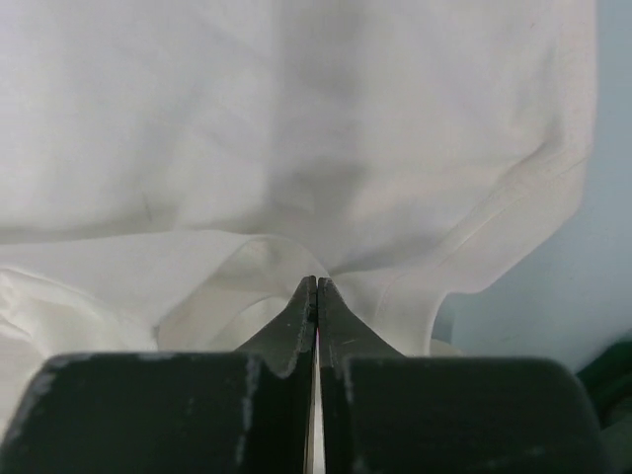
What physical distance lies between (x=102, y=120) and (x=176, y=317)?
8.0 centimetres

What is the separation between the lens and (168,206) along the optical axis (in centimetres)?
15.6

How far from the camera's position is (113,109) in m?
0.142

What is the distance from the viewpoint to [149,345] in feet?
0.425

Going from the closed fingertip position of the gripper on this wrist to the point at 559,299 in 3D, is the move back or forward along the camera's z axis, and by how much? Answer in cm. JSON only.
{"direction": "forward", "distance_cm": 2.9}

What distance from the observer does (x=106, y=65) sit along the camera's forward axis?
0.136 meters

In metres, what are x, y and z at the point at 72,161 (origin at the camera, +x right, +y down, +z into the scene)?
(-0.097, -0.031, 0.149)

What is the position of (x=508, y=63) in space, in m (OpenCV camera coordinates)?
(0.066, -0.062, 0.135)

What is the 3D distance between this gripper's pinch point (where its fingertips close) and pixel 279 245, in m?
0.023

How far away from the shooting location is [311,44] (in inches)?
5.28

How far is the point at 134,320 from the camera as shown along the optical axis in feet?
0.426

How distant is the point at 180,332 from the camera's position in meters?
0.153

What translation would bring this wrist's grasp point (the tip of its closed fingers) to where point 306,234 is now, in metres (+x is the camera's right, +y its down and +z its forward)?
(-0.005, -0.019, 0.011)

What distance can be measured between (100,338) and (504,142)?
183 mm

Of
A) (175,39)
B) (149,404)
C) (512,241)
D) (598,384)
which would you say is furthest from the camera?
(598,384)

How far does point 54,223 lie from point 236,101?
91 millimetres

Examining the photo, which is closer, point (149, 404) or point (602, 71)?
point (149, 404)

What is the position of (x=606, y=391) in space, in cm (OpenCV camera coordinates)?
(13.7, 7.3, 18.3)

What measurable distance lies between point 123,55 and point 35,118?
43 mm

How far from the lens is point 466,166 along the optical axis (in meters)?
0.150

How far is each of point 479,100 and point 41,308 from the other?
0.192m

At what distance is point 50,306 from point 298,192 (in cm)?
11.4

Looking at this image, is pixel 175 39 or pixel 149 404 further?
pixel 175 39

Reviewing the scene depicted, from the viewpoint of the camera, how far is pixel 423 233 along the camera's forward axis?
0.162 metres

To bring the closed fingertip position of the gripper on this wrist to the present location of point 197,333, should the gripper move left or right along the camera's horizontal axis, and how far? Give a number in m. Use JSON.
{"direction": "left", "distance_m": 0.048}

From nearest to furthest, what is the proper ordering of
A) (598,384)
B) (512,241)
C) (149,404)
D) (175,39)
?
1. (149,404)
2. (175,39)
3. (512,241)
4. (598,384)

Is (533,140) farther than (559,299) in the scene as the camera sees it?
No
